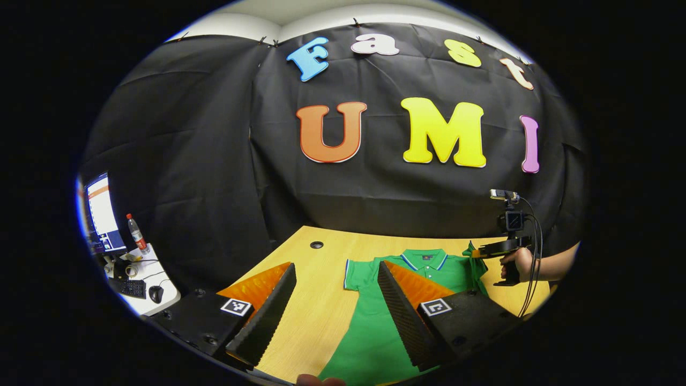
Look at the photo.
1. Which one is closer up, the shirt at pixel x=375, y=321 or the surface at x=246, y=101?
The shirt at pixel x=375, y=321 is the nearer one.
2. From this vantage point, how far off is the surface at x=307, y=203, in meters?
It's 0.769 meters away.
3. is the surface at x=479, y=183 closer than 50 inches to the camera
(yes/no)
Yes
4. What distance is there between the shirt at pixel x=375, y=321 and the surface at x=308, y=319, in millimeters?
It's about 145 millimeters.
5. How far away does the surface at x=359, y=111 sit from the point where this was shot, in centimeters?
Close to 59.1 centimeters.
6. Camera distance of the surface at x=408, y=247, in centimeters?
It's roughly 57.6 centimeters from the lens.
